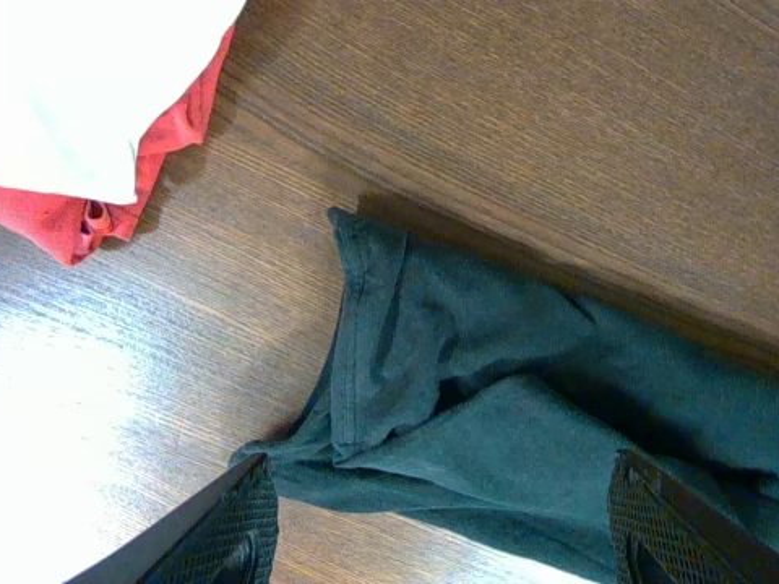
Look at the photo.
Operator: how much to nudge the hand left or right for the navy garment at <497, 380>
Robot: right 1.1 inches
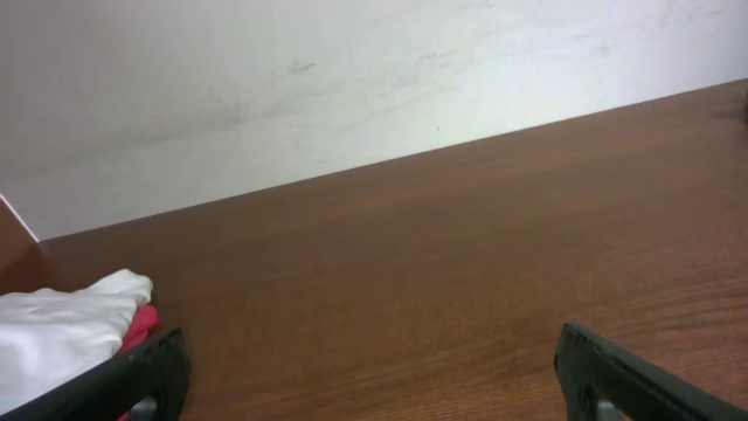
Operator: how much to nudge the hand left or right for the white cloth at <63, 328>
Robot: left 9.8 inches
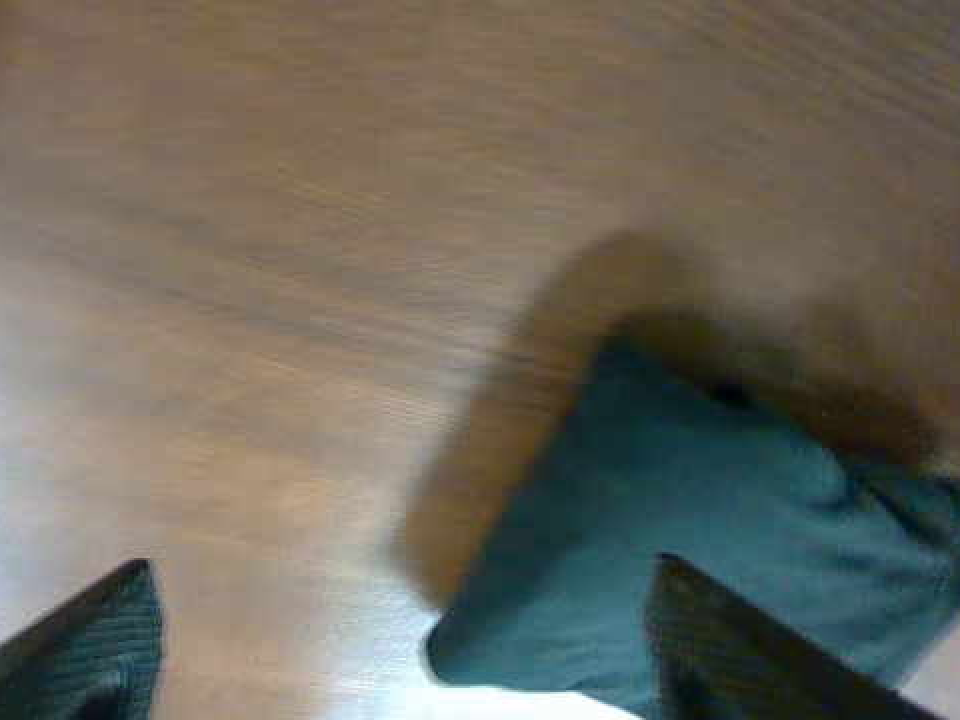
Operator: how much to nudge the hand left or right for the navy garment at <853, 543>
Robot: right 8.1 inches
